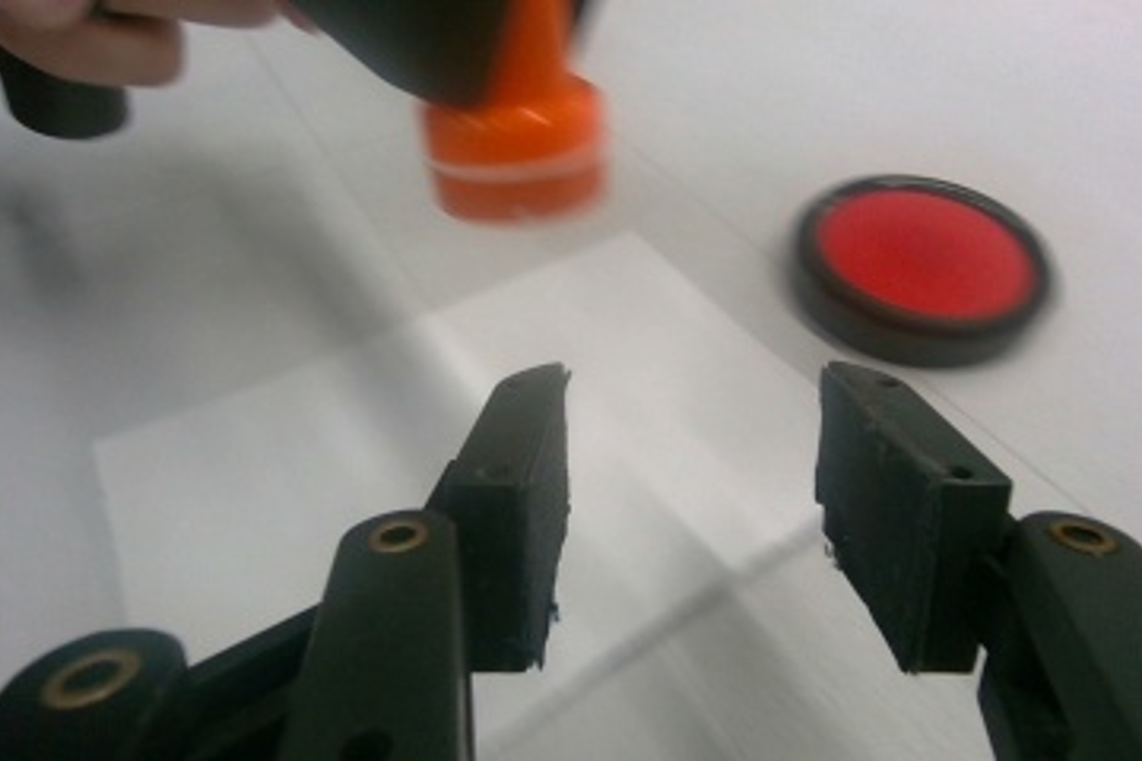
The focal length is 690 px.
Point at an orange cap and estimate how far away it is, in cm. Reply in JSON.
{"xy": [515, 147], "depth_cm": 9.0}
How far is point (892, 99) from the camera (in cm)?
26.5
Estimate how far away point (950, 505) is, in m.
0.070
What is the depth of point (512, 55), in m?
0.085
